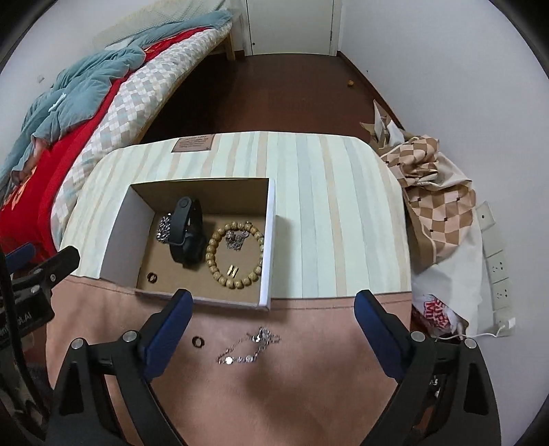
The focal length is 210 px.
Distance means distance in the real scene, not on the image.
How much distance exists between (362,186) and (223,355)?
27.9 cm

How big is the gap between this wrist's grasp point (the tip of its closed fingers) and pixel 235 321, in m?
0.111

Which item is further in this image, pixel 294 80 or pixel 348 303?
pixel 294 80

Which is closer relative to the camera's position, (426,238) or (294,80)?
(426,238)

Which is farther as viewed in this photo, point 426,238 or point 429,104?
point 429,104

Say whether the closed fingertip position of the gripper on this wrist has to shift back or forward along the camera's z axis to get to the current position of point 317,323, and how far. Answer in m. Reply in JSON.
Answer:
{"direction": "forward", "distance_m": 0.080}

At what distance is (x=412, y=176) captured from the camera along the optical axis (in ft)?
1.711

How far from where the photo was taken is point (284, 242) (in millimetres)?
250

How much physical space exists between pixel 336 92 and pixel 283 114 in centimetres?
50.1

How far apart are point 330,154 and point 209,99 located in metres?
1.310

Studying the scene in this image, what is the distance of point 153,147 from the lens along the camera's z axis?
340mm

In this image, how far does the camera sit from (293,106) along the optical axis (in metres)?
1.107

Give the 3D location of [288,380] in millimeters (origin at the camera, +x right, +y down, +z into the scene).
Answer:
(16, 156, 184)

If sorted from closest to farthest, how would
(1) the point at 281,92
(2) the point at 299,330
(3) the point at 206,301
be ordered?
(3) the point at 206,301 < (2) the point at 299,330 < (1) the point at 281,92

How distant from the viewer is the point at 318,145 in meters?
0.311

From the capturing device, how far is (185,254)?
21.7 centimetres

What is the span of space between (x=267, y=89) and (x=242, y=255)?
55.09 inches

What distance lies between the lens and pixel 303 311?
0.707 ft

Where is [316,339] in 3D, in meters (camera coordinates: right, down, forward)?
(0.047, 0.114, 0.202)

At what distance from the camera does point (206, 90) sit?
4.147 feet

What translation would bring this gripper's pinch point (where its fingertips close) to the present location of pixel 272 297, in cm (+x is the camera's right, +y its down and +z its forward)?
(-0.2, 3.4, 9.4)

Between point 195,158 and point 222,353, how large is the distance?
0.288m

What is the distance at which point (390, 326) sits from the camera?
0.072 metres

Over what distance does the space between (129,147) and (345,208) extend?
0.438 metres

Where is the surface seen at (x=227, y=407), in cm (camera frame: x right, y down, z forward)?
(-5.0, 19.2, 17.0)

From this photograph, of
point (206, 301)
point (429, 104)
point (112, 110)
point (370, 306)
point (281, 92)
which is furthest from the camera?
point (281, 92)

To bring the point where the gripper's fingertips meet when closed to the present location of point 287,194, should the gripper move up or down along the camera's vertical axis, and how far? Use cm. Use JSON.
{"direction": "up", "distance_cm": 8.8}
